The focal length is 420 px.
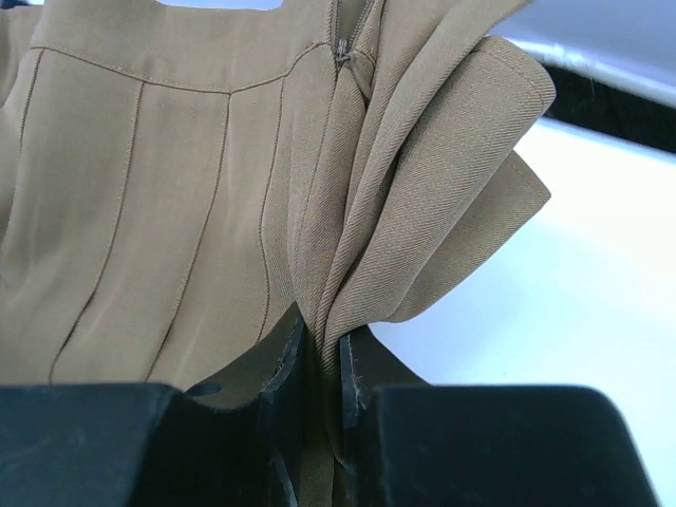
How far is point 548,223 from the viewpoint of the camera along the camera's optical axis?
1.005 ft

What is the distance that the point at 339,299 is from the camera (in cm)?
11.3

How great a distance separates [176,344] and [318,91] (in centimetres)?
14.1

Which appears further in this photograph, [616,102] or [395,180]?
[616,102]

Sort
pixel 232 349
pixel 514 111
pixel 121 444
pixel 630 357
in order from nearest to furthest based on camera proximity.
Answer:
1. pixel 121 444
2. pixel 514 111
3. pixel 232 349
4. pixel 630 357

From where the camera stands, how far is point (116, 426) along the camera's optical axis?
0.105ft

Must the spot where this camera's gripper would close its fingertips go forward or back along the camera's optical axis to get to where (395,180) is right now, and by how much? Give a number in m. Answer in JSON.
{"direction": "back", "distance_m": 0.031}

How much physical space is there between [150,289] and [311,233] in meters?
0.13

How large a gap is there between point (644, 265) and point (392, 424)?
0.33m

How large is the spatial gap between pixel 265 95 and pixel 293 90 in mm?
20

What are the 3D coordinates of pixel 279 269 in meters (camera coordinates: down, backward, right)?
(0.006, -0.189, -0.027)

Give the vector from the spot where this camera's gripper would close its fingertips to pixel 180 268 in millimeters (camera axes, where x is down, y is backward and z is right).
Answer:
(-13, -66, -77)

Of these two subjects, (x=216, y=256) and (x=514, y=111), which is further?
(x=216, y=256)

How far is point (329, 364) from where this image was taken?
11.1 cm

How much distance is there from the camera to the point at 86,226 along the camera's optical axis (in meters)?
0.24

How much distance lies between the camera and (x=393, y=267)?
111 mm

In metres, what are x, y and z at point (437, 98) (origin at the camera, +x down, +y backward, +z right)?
(-0.044, -0.116, 0.027)

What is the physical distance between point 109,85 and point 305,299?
18.9cm

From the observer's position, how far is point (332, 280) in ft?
0.38

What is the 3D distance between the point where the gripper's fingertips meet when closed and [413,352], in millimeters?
159

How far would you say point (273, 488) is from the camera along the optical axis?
70 millimetres

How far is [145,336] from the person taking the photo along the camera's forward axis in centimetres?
21.7

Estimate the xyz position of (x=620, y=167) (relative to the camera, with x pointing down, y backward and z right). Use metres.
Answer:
(-0.067, -0.311, 0.211)

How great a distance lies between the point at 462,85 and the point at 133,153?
0.19m

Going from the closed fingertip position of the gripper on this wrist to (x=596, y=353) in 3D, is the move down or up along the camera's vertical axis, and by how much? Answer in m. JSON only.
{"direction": "down", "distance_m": 0.044}

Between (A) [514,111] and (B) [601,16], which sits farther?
(B) [601,16]

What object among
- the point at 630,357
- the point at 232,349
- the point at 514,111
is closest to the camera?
the point at 514,111
